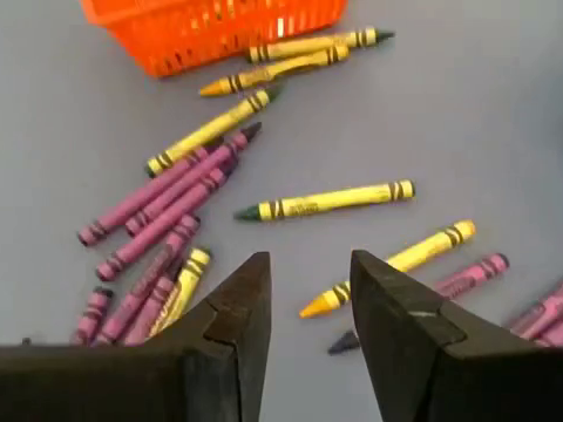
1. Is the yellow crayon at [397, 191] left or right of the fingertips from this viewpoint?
right
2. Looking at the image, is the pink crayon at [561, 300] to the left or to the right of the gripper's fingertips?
right
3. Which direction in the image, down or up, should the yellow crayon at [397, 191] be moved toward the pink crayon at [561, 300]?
down
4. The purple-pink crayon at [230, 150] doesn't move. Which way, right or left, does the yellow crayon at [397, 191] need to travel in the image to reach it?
left
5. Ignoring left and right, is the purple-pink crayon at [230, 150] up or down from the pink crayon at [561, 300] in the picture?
up
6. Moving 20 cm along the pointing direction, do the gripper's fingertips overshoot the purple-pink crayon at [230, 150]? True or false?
True
